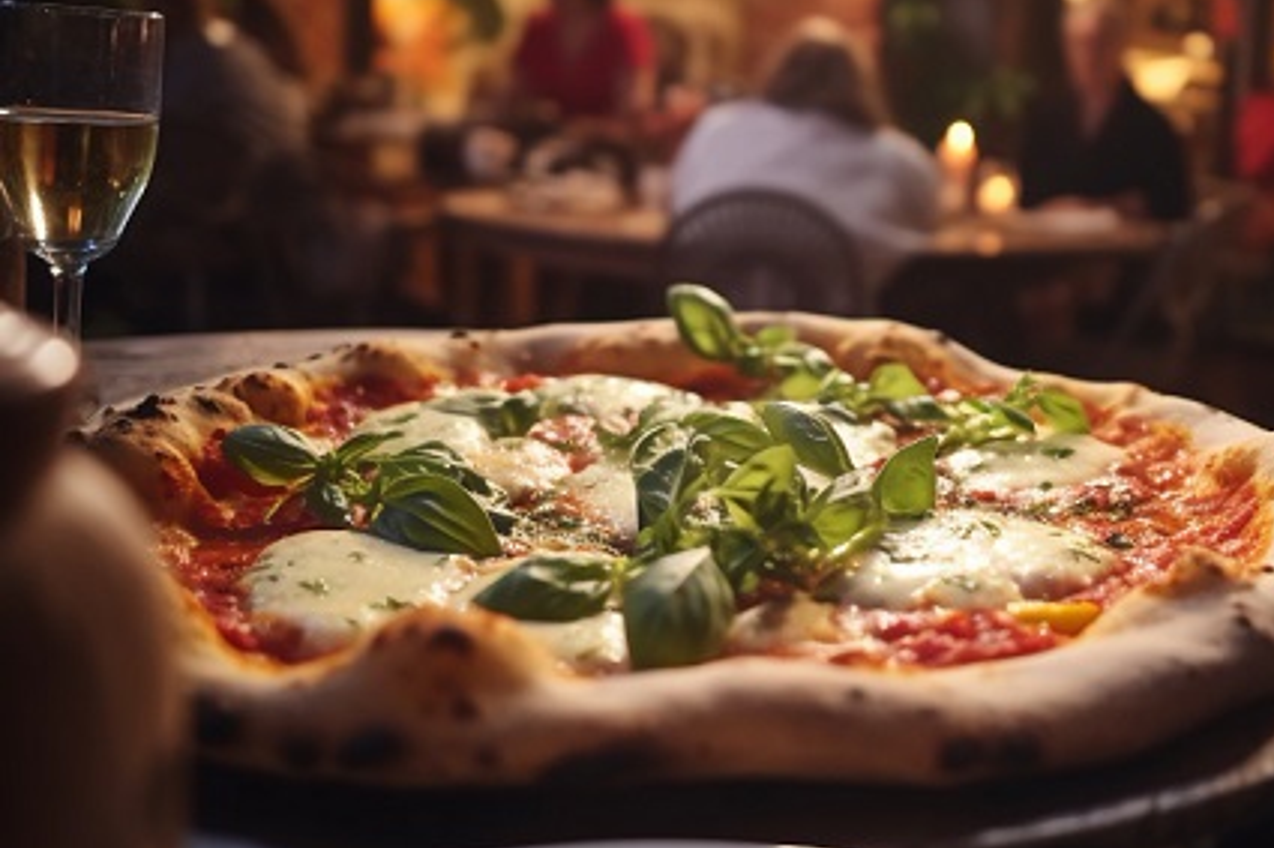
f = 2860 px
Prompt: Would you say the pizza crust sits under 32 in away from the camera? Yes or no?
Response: Yes

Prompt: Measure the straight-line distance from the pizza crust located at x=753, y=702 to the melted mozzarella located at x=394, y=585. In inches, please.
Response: 5.8

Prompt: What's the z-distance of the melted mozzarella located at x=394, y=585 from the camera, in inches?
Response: 28.5

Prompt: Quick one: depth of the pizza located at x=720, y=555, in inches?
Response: 27.2

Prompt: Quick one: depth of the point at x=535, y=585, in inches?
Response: 26.7

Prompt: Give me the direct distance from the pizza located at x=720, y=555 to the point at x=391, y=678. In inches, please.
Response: 3.9

